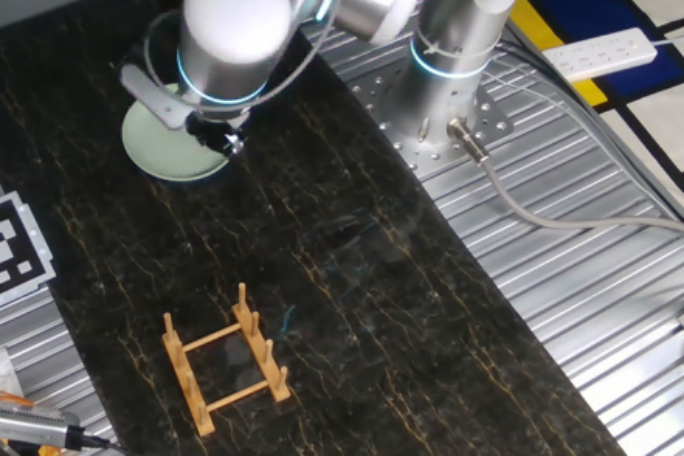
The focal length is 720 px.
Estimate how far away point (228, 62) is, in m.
0.634
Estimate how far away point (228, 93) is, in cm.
71.3
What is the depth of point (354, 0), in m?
0.694
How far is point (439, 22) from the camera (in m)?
1.009
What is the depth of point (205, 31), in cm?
60.4
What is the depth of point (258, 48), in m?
0.611
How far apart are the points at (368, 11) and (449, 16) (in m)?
0.341
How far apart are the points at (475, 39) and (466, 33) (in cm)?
2.0
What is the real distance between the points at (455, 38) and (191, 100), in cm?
43.8
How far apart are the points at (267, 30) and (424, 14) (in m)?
0.511
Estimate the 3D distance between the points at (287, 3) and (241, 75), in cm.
8.3
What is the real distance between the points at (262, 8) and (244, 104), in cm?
17.1
